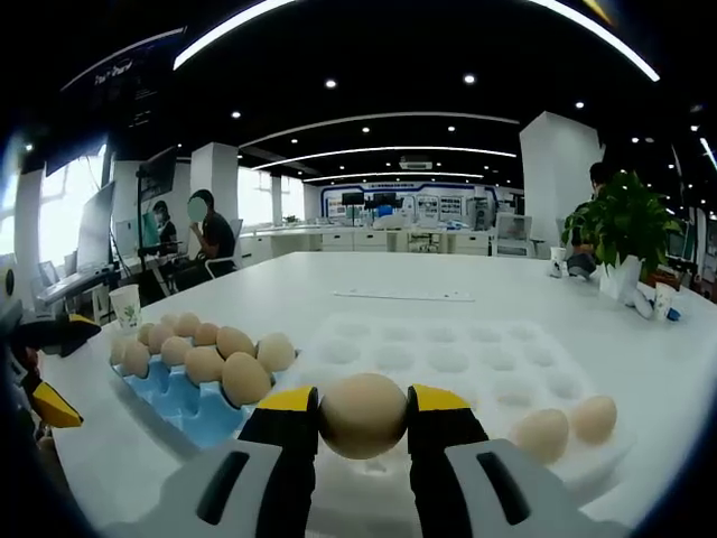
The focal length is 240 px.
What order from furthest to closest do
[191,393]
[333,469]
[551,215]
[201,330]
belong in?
1. [551,215]
2. [201,330]
3. [191,393]
4. [333,469]

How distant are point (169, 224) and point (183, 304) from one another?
2263mm

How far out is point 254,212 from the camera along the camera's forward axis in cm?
521.0

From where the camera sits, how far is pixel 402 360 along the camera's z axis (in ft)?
0.69

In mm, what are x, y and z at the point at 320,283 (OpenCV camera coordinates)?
(-104, 13, 587)

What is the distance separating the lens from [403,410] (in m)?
0.09

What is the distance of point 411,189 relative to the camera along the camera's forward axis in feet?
18.75

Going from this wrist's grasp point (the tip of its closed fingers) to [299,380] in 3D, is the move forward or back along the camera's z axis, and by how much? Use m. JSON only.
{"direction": "forward", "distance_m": 0.050}

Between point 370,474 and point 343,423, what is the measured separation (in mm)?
83

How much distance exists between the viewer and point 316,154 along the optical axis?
5040mm

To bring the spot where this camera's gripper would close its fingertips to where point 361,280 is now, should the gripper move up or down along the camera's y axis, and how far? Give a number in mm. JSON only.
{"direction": "up", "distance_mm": 48}

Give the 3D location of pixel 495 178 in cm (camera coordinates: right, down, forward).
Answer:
(349.9, -260.5, 510.7)

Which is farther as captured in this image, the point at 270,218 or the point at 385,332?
the point at 270,218

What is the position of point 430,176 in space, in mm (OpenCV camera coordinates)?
(1762, -2616, 5532)

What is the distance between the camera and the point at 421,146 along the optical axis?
4.59m

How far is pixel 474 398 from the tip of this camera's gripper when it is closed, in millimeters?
88

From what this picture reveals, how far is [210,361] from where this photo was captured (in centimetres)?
16.3

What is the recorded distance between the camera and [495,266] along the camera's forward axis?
0.74m

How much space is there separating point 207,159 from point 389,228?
348.5 centimetres

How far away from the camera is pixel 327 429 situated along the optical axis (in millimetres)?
82

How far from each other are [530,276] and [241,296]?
0.80 metres

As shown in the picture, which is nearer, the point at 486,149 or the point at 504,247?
the point at 504,247

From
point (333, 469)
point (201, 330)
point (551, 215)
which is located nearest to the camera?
point (333, 469)

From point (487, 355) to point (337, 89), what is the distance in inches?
145.53

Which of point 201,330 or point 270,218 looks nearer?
point 201,330

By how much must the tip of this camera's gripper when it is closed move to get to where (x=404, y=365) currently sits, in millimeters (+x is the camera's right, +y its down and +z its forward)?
(27, 24, 74)

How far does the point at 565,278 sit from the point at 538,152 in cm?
319.8
